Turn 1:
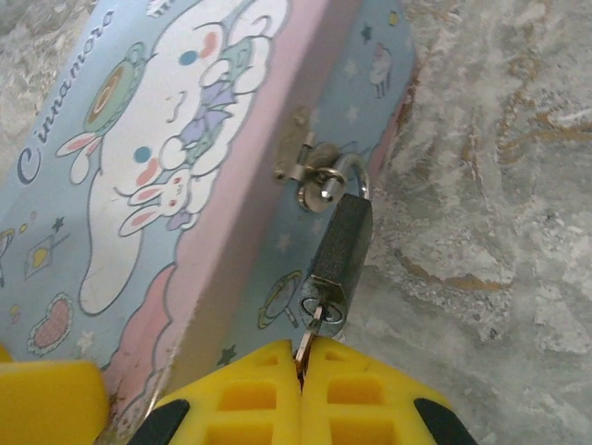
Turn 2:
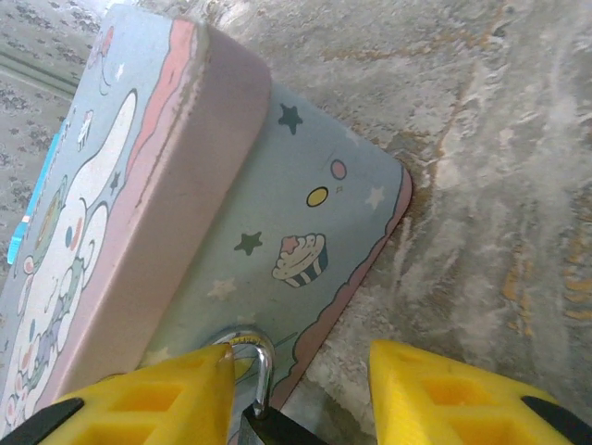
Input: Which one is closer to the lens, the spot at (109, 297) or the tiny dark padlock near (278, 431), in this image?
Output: The spot at (109, 297)
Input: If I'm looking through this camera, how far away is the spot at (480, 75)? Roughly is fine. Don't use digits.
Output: One hundred three millimetres
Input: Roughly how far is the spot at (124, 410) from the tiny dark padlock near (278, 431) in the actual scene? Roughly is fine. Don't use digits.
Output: Forty-five millimetres
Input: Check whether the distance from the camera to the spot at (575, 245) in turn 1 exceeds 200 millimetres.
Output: No
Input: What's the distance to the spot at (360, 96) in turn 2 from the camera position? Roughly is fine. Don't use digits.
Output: One hundred thirty-seven millimetres
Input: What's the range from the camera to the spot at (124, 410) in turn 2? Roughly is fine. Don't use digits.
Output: Sixty-five millimetres
